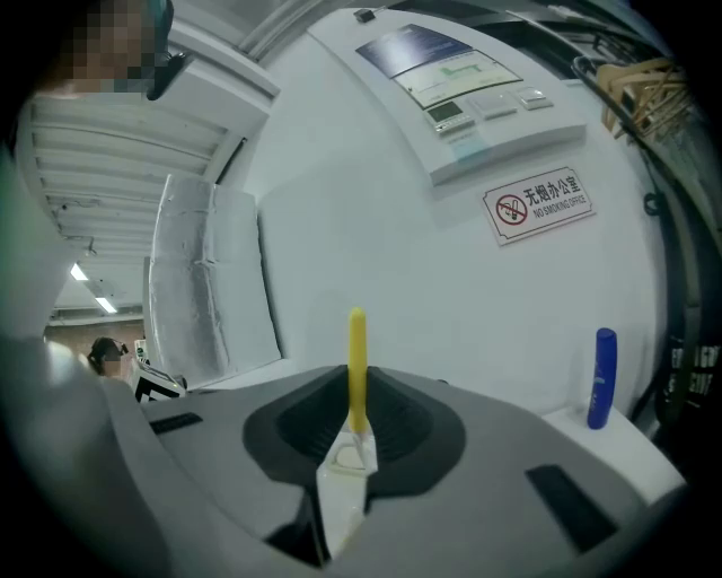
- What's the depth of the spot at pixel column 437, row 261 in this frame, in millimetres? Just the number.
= 330
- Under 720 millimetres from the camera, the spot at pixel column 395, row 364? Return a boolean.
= true
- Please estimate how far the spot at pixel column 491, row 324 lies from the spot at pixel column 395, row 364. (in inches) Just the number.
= 8.6
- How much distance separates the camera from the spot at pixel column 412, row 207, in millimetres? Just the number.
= 354
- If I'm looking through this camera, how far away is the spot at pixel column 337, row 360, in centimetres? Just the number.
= 43.7
